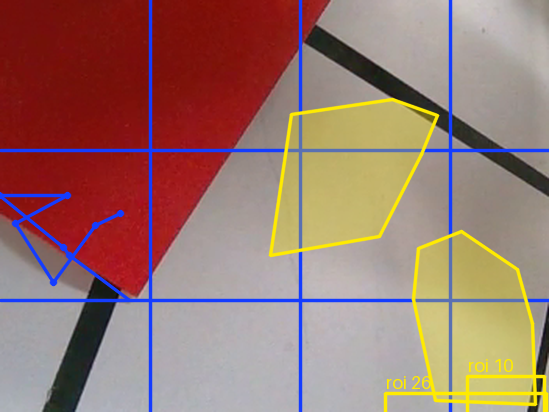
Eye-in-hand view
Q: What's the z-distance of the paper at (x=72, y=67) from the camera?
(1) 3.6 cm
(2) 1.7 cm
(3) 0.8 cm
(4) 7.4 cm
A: (4)
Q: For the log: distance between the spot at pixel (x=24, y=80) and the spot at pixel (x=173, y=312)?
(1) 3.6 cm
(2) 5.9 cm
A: (1)
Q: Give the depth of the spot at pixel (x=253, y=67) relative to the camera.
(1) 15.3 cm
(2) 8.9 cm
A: (2)
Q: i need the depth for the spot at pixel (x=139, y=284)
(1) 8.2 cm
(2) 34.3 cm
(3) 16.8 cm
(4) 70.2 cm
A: (1)
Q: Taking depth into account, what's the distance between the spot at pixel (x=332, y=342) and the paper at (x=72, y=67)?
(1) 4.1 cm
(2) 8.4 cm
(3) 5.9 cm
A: (3)
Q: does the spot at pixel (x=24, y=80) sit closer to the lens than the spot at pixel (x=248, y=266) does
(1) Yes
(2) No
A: (1)
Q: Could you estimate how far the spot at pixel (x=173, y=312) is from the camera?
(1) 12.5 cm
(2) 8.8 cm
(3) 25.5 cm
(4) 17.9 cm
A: (2)
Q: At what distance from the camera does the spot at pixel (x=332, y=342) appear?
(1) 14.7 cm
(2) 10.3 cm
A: (2)
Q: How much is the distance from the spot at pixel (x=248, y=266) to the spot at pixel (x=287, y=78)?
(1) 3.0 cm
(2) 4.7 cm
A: (1)
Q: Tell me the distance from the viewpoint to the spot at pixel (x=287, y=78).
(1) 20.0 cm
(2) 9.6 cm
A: (2)
